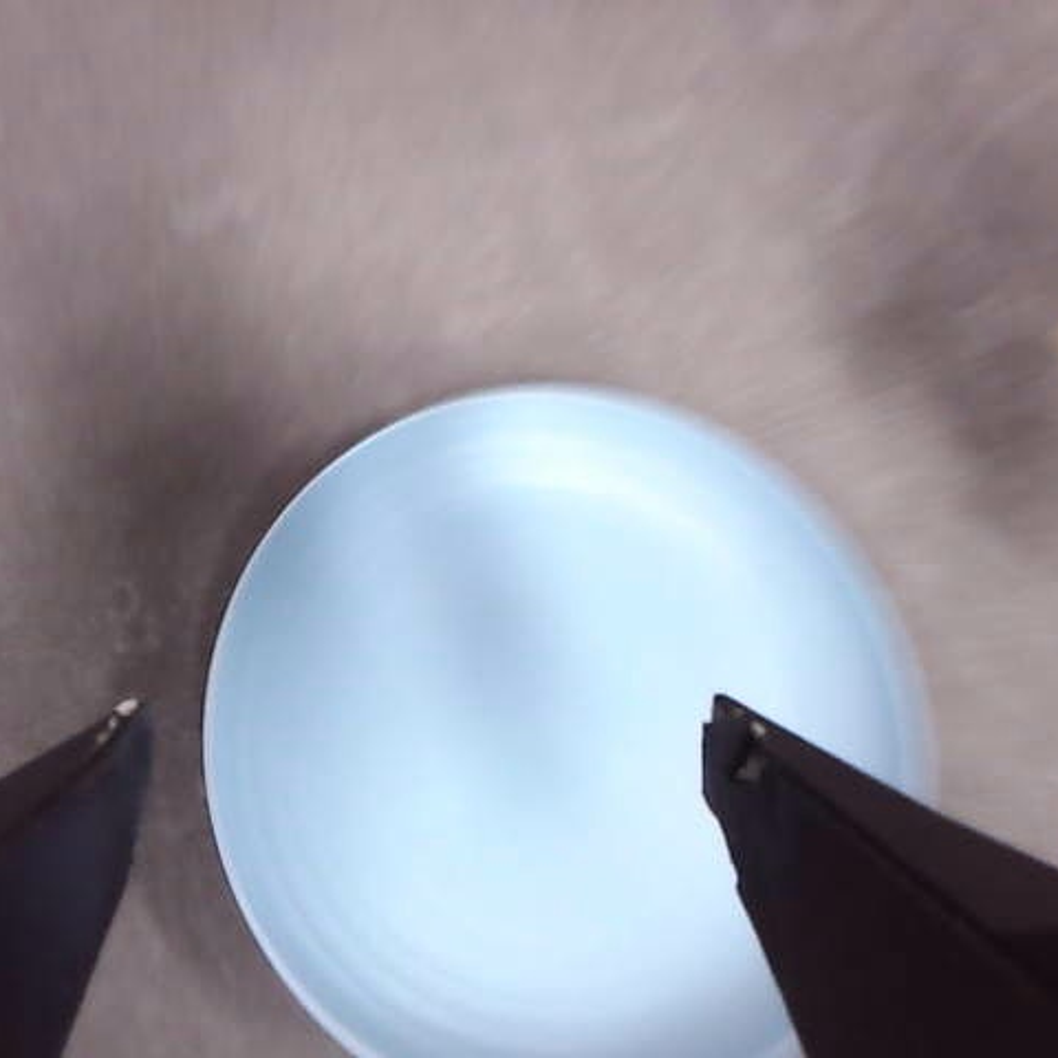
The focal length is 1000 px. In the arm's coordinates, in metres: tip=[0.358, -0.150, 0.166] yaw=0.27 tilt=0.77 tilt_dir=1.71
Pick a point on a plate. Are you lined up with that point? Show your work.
Plate: pixel (556, 730)
Going straight down, the gripper lands at: (365, 849)
Gap right in the image ~ 0.055 m
Gap up in the image ~ 0.033 m
Image right, in the arm's axes = (cos(yaw), sin(yaw)) = (cos(0.27), sin(0.27)) = (0.964, 0.267)
Image up, in the arm's axes = (-sin(yaw), cos(yaw)) = (-0.267, 0.964)
Move = gap right * image right + gap up * image up = 0.055 * (0.964, 0.267) + 0.033 * (-0.267, 0.964) = (0.044, 0.046) m
Target = tip + move = (0.358, -0.150) + (0.044, 0.046) = (0.402, -0.104) m
Distance to move = sqrt(0.044**2 + 0.046**2) = 0.064 m
Lined up (within 0.02 m)? 0.064 >= 0.02, so no
